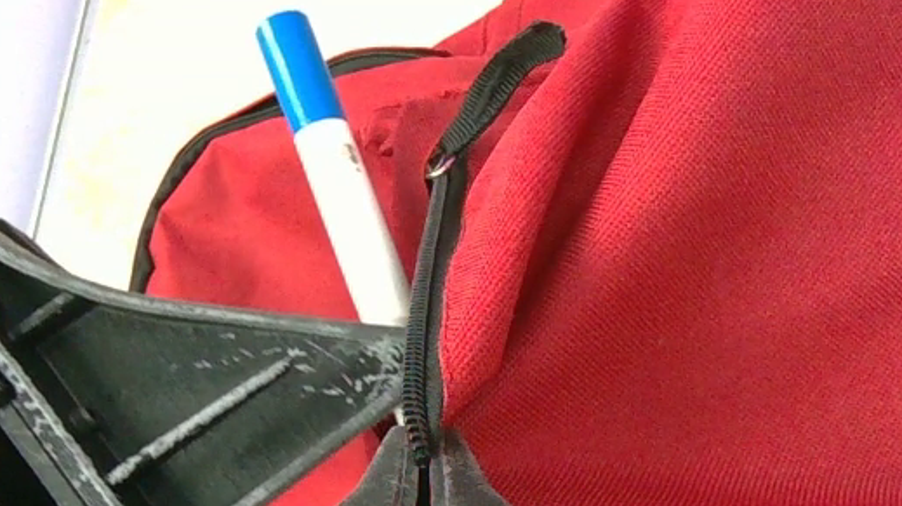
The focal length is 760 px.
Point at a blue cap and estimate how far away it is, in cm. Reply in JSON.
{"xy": [287, 40], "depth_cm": 18.9}
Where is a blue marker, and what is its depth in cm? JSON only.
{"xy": [334, 169], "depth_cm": 18.7}
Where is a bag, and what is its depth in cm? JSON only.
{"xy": [800, 265], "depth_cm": 18.2}
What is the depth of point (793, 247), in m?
0.18
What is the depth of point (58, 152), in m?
0.65
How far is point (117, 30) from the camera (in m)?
0.61
